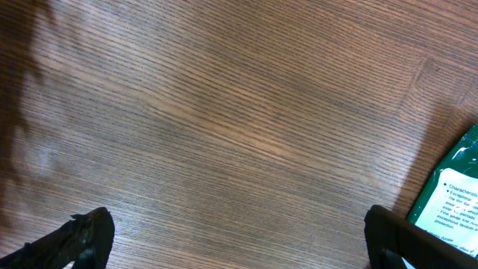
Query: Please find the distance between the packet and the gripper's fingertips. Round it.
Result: 18 cm.
